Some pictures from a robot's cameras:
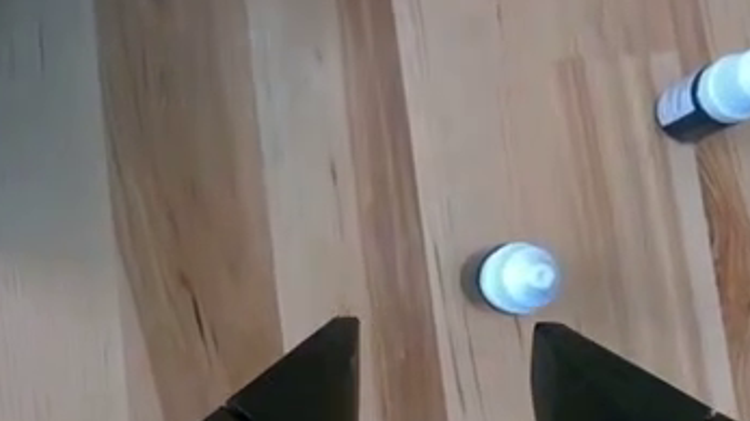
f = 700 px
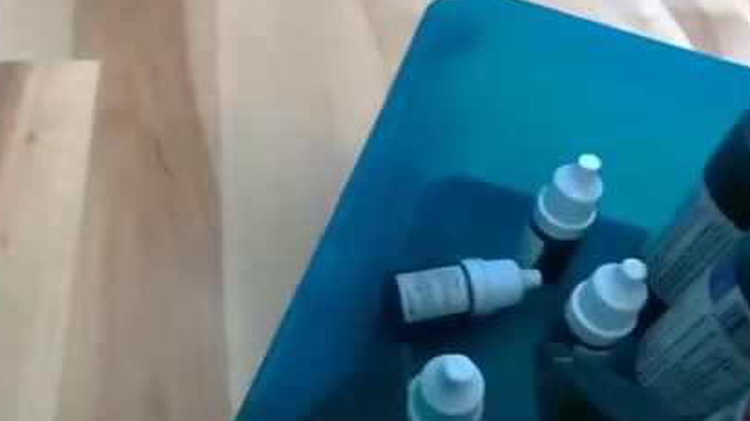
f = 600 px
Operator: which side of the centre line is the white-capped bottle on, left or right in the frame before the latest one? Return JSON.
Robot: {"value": "right"}
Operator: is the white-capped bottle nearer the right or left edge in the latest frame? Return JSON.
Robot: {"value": "right"}
